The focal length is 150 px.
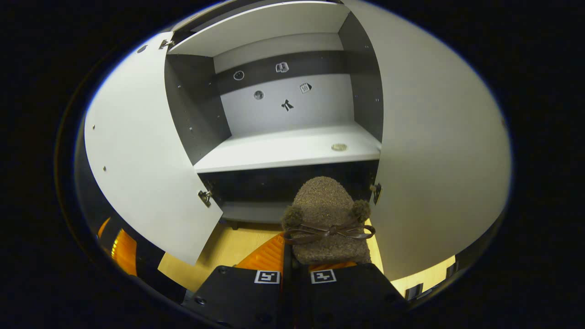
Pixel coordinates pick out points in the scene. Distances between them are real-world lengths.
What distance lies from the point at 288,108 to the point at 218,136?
0.923ft

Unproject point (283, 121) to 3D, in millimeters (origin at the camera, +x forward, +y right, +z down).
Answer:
(524, -38, -200)

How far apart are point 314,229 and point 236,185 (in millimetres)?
508

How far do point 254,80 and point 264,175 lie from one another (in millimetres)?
430

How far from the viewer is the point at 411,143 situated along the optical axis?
159mm

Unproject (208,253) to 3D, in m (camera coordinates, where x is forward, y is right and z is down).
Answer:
(0.394, -0.323, 0.369)

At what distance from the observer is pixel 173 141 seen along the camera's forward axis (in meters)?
0.265

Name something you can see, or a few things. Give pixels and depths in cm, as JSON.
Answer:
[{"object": "cabinet", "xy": [292, 146], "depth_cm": 34.9}]

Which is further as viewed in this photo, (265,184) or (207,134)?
(265,184)

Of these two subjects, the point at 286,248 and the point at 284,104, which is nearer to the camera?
the point at 286,248

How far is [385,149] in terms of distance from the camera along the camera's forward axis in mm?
241

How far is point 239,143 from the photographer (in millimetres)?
452

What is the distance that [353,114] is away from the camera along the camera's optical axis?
0.472m

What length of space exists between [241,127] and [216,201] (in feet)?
1.122

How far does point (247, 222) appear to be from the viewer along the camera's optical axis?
1.753ft

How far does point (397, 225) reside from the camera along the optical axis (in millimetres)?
203

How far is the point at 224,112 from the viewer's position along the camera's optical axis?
51.3 cm

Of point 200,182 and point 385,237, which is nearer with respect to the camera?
point 385,237
